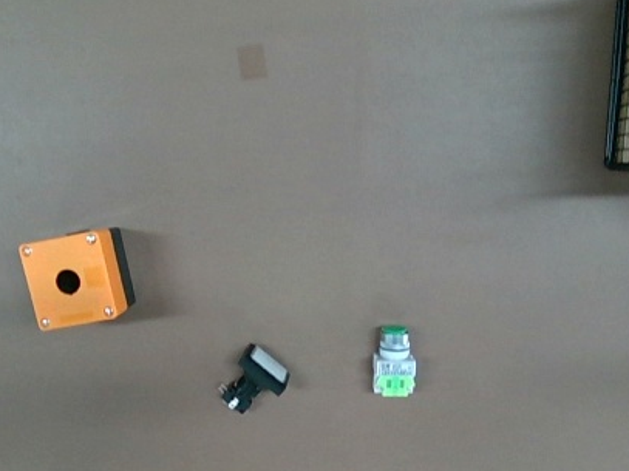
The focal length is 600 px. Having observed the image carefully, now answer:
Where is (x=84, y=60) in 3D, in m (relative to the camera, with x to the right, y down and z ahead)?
(-0.208, -0.157, 0.547)

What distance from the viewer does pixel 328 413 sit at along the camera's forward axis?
583mm

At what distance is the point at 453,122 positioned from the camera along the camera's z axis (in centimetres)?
56.1

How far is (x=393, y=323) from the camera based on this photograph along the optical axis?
576 millimetres

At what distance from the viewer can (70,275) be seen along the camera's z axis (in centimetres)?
50.6

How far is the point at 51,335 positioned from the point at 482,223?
42.8cm

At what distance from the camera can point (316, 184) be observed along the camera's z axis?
1.845ft

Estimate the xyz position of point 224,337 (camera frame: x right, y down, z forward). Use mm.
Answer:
(-87, 99, 573)

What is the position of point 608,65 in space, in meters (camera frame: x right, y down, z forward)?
(0.260, -0.150, 0.560)

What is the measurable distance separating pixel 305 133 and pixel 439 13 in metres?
0.16

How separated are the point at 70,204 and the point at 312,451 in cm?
33.7

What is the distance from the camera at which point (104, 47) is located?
0.55 m

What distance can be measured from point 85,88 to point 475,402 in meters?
0.47

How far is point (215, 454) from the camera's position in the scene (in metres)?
0.58

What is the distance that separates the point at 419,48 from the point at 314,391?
33.3 cm

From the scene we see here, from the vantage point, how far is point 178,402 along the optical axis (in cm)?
57.8

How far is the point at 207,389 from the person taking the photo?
577mm

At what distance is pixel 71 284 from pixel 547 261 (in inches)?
17.12
